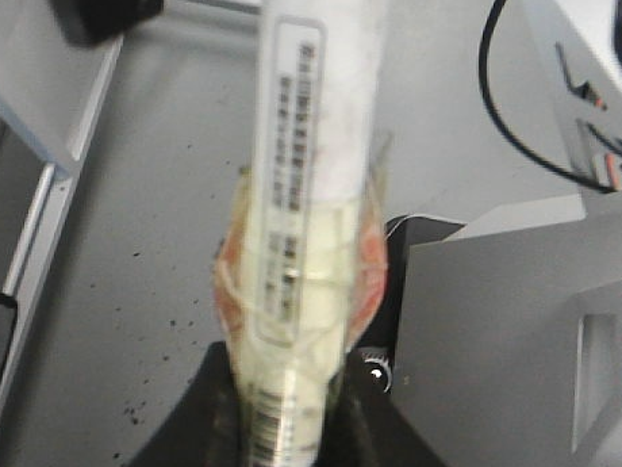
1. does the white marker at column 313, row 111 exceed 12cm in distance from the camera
no
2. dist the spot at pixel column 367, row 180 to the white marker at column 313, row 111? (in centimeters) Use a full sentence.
The actual distance between the spot at pixel column 367, row 180 and the white marker at column 313, row 111 is close to 2cm.
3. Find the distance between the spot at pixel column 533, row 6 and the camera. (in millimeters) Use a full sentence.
Measured from the camera, the spot at pixel column 533, row 6 is 455mm away.
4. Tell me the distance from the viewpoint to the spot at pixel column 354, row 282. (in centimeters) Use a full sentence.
The spot at pixel column 354, row 282 appears at a camera distance of 9cm.
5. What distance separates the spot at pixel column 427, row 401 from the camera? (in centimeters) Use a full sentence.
The camera is separated from the spot at pixel column 427, row 401 by 77cm.
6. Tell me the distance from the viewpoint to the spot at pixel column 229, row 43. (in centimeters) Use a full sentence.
The depth of the spot at pixel column 229, row 43 is 119cm.
